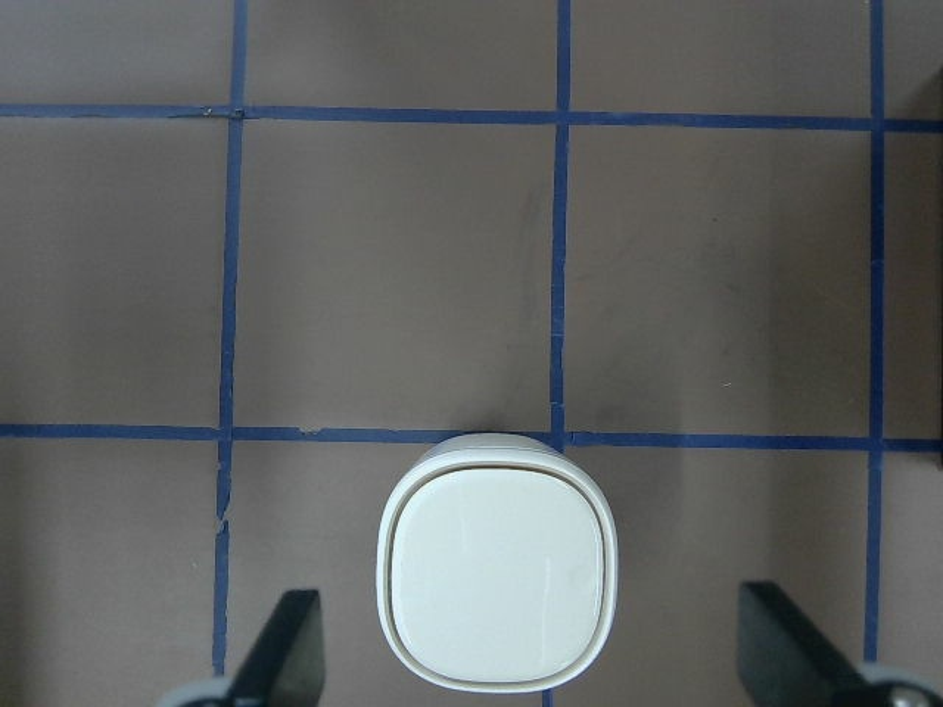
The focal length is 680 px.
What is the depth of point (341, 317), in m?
0.50
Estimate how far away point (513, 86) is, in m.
0.50
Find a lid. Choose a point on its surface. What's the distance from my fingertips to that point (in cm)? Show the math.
Where the fingertips would meet: at (526, 605), depth ≈ 16.0 cm
Lid: at (495, 556), depth ≈ 37.3 cm
Forward = object depth − fingertip depth = 37.3 − 16.0 = 21.3 cm
Right of the fingertips ≈ -0.2 cm
Down from the fingertips ≈ 5.3 cm
Total distance = √(forward² + right² + down²) = √(21.3² + (-0.2)² + 5.3²) = 22.0 cm
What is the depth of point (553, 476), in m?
0.37
